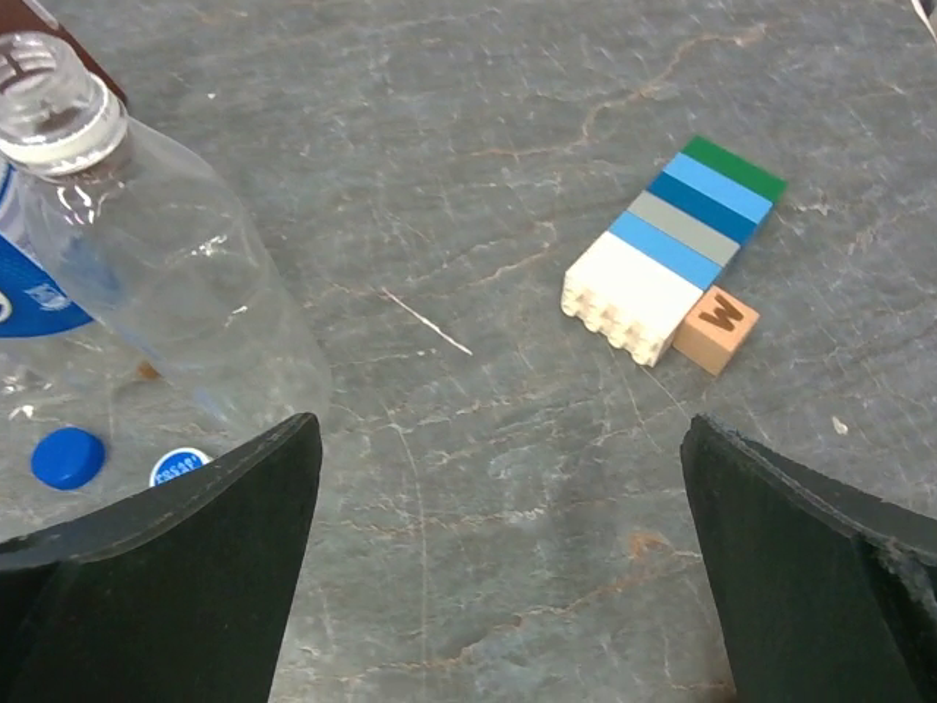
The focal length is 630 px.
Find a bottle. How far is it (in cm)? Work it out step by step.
Pixel: (142, 235)
Edge pixels: (83, 305), (208, 165)
Span in the image = √((208 - 83)² + (305 - 165)²) = 188 px
Real span ≈ 6.0 cm
Depth = focal length · real span / span in the image = 630 · 6.0 / 188 = 20.1 cm
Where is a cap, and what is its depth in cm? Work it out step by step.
Pixel: (69, 454)
Edge pixels: (39, 443), (96, 472)
Span in the image = √((96 - 39)² + (472 - 443)²) = 64 px
Real span ≈ 3.2 cm
Depth = focal length · real span / span in the image = 630 · 3.2 / 64 = 31.5 cm
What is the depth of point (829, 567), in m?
0.082
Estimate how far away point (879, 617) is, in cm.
7.1
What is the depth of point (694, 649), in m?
0.283
